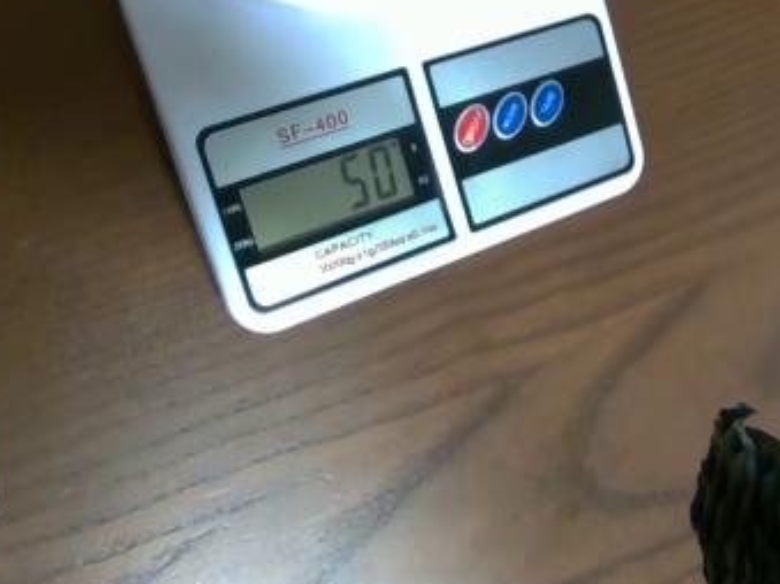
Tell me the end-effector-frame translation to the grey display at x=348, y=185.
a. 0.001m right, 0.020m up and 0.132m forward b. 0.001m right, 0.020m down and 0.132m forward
b
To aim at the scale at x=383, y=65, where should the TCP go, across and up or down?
0.011m right and 0.011m up
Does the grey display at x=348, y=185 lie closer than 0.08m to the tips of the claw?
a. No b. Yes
a
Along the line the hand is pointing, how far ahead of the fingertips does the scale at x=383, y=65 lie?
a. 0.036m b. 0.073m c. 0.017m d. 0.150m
d
